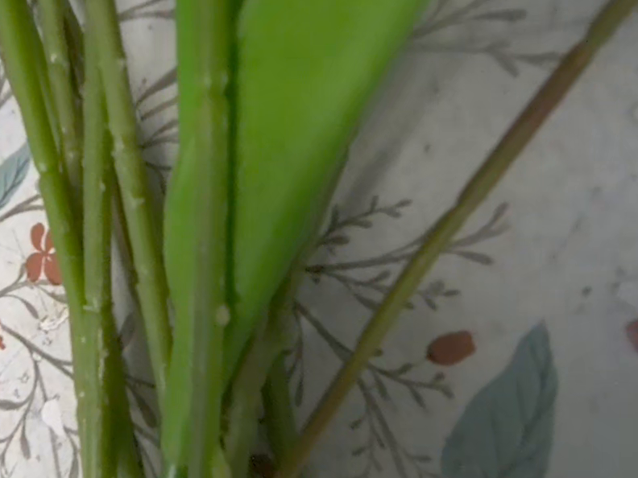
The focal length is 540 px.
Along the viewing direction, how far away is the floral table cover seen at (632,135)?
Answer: 10.4 cm
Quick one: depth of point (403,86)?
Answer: 11.1 cm
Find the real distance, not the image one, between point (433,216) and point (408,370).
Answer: 2.8 cm
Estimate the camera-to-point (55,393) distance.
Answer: 12.5 cm
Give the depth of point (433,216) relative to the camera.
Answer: 11.0 cm
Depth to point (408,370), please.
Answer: 11.0 cm
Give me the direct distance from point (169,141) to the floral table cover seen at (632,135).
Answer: 8.6 cm
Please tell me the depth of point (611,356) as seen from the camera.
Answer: 10.4 cm
